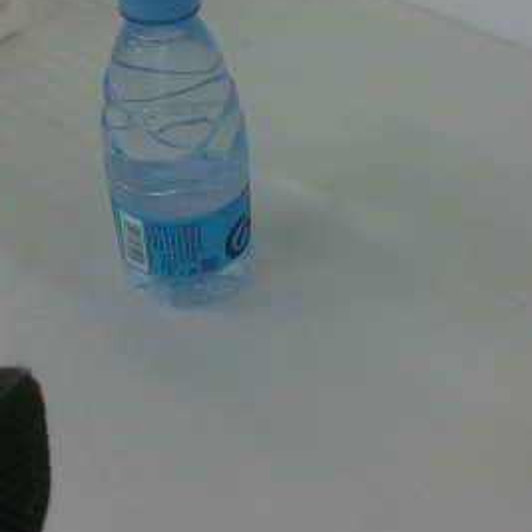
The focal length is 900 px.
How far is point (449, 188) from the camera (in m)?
0.511
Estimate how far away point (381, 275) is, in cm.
45.8
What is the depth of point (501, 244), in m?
0.475
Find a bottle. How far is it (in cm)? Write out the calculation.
Position in the image: (176, 140)
Edge pixels: (104, 133), (244, 125)
Size in pixels = sqrt((244 - 104)^2 + (133 - 125)^2) = 140 px
Real size ≈ 5.9 cm
Distance = focal length * real size / size in pixels = 900 * 5.9 / 140 = 37.9 cm
